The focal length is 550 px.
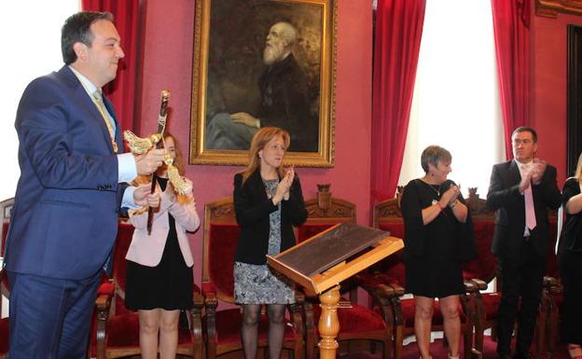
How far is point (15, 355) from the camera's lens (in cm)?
200

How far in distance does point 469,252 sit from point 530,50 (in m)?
3.25

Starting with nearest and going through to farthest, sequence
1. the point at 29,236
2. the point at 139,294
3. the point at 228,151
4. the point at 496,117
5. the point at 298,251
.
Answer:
the point at 29,236
the point at 298,251
the point at 139,294
the point at 228,151
the point at 496,117

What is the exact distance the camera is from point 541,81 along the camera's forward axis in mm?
6152

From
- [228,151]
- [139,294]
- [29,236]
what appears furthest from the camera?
[228,151]

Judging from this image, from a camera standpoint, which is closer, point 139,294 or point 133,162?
point 133,162

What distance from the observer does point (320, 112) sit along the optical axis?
5.00 metres

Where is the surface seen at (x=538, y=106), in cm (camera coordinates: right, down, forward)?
(275, -81, 615)

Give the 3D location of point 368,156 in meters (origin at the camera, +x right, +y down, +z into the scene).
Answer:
(0.73, -0.22, 5.21)

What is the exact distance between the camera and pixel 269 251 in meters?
3.76

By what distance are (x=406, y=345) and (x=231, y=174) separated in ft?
7.54

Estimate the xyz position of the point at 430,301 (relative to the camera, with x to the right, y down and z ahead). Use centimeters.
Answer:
(100, 88, 399)

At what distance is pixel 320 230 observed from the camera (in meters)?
4.75

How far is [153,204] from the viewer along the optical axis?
224cm

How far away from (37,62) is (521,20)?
4.91 meters

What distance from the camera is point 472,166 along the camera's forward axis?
599 centimetres

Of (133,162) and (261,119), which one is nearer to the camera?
(133,162)

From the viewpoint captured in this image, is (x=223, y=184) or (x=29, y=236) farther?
(x=223, y=184)

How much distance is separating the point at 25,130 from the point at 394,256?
351cm

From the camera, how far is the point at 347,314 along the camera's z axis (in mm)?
4191

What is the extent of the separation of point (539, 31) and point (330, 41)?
2.69 metres

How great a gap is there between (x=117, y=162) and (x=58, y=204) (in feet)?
0.88

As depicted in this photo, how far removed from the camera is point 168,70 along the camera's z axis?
4609 mm
